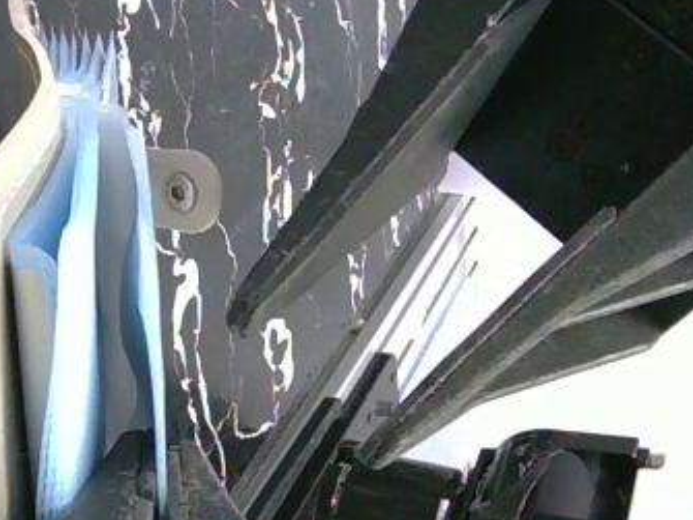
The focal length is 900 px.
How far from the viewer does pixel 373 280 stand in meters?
0.509

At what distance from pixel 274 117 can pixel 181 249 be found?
0.277 ft

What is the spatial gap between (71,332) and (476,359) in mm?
82

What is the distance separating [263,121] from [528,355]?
0.200 m

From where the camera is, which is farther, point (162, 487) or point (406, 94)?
point (406, 94)

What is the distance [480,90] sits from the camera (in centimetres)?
18.0

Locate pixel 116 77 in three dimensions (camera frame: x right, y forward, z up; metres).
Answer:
(-0.068, 0.264, 0.054)

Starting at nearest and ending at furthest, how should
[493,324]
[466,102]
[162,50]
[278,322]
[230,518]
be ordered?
[230,518] → [493,324] → [466,102] → [162,50] → [278,322]

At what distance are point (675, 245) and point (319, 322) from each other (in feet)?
0.958

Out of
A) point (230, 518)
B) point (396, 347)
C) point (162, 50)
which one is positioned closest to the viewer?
point (230, 518)

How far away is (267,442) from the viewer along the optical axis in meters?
0.392

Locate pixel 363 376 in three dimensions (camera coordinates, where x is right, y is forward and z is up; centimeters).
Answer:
(0.8, 50.9, -6.5)

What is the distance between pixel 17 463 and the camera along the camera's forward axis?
3.48 inches

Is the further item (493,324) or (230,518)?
(493,324)

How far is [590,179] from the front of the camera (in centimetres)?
20.2

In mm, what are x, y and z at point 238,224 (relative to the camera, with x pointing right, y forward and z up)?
(-42, 348, 13)

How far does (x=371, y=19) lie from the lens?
0.464 m

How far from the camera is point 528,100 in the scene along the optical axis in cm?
20.2

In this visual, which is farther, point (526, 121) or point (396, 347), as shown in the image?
point (396, 347)

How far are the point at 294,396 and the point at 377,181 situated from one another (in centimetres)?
26.8

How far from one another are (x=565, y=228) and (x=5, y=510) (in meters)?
0.152

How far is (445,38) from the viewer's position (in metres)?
0.162

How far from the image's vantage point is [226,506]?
0.348 ft
